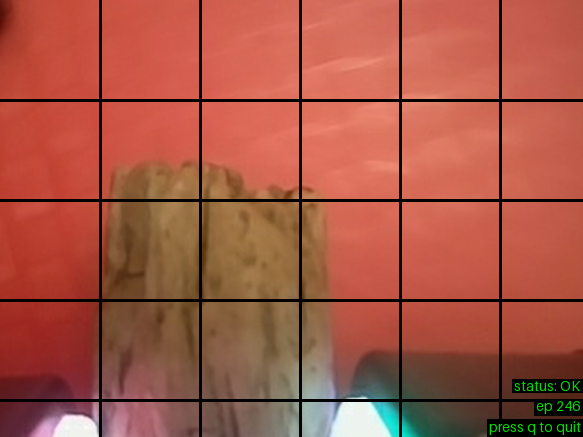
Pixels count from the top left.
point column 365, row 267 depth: 9.1 cm
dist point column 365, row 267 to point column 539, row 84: 3.7 cm
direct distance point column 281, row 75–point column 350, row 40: 1.2 cm
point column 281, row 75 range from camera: 9.0 cm
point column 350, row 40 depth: 9.2 cm
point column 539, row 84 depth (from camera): 9.5 cm
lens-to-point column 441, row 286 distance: 9.2 cm
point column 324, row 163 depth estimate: 9.1 cm
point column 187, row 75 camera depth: 8.9 cm
